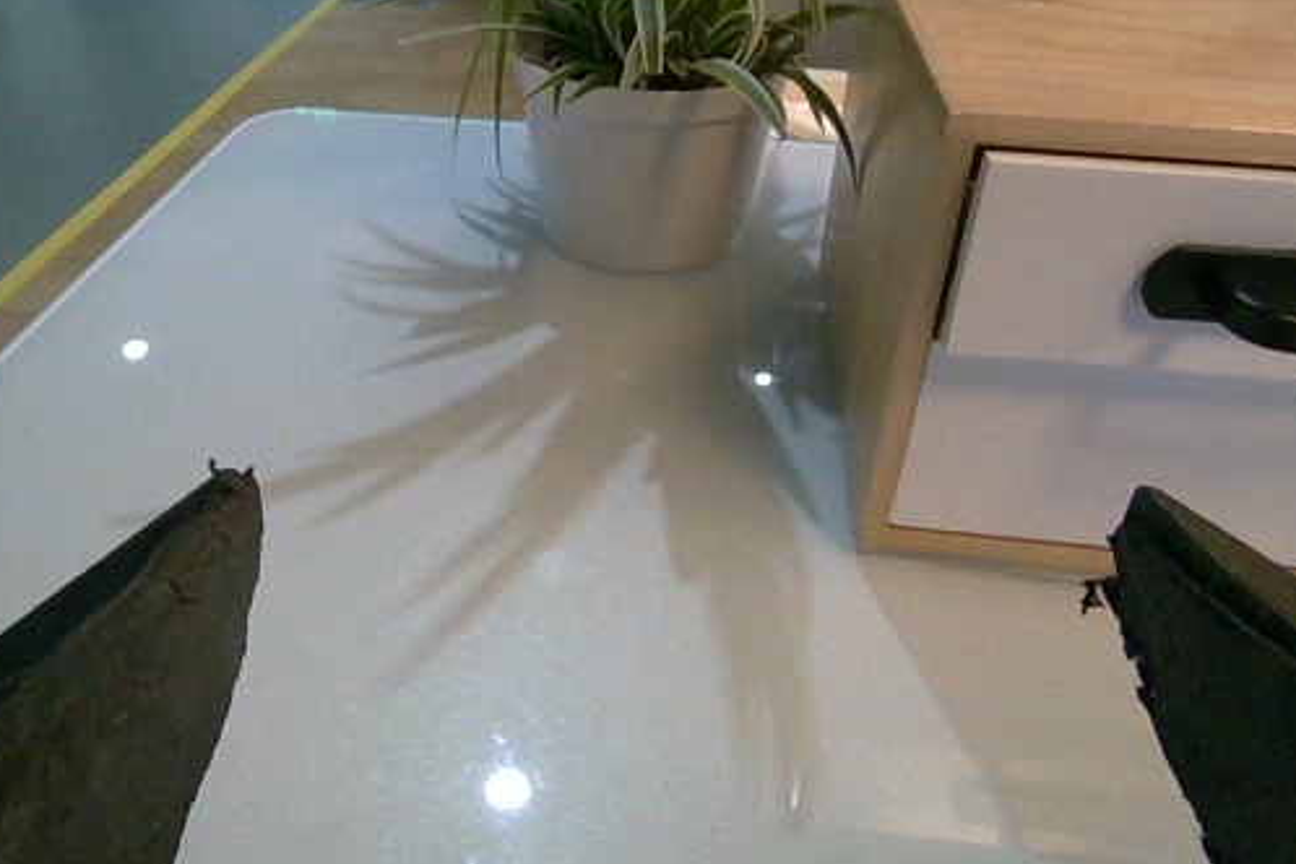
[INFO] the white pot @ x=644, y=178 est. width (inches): 5.7
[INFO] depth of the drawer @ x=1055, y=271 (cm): 36.0
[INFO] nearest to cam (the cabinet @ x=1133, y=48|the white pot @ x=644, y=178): cabinet
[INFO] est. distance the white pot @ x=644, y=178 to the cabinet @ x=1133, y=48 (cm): 28.1
